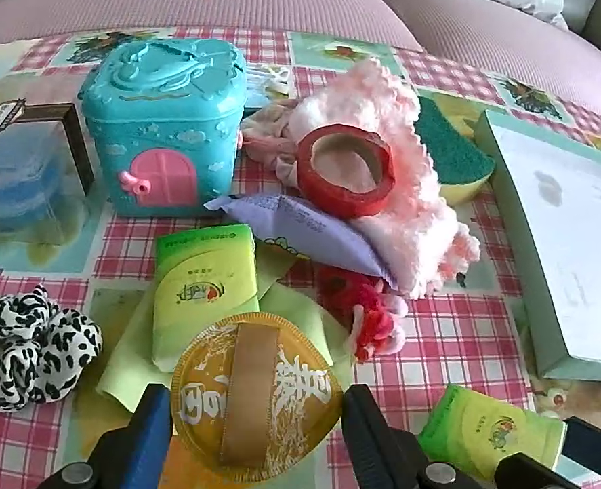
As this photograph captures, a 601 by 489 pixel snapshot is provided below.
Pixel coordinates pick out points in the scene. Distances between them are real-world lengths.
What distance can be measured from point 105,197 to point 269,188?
4.18 inches

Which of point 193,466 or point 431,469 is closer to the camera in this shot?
point 431,469

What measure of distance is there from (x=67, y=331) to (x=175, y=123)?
105mm

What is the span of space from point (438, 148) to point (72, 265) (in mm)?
245

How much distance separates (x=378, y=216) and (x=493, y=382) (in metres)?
0.111

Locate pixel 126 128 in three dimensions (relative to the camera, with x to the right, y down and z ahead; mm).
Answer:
(-79, -56, 177)

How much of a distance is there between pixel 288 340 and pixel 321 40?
395 mm

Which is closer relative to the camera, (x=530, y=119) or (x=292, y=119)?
(x=292, y=119)

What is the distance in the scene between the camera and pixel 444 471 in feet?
0.244

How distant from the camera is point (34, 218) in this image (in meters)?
0.215

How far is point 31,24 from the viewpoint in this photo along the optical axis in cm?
42.5

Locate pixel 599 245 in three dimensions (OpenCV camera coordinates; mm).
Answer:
(256, -7, 288)

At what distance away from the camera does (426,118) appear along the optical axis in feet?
0.975

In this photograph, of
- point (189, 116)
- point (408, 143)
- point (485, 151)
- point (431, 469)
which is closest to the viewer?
point (431, 469)

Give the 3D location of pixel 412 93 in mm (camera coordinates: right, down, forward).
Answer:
(83, -111, 284)

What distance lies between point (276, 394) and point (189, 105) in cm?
13.0

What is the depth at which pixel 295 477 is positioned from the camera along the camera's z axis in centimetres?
16.0

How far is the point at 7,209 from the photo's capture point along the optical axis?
198 millimetres

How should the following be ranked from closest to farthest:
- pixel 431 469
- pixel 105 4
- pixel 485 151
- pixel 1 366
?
pixel 431 469
pixel 1 366
pixel 485 151
pixel 105 4

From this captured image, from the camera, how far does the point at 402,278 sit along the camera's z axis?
0.639ft

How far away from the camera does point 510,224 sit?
0.270 m

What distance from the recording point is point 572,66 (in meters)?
0.615

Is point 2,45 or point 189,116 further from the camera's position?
point 2,45
